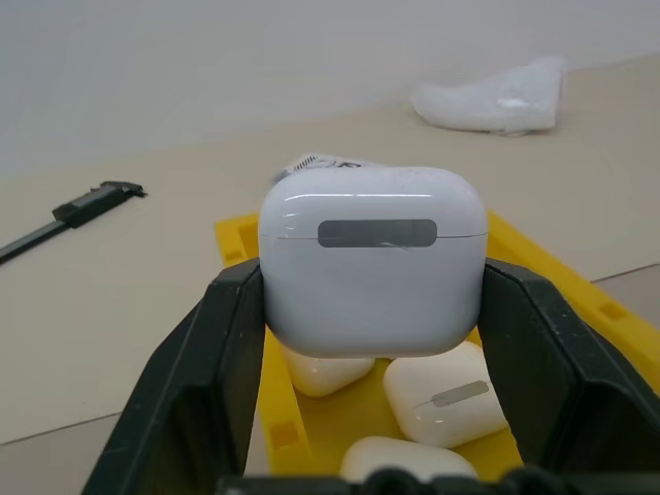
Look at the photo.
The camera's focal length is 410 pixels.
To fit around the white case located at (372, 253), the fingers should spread 2 inches.
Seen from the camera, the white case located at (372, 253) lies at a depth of 3 inches.
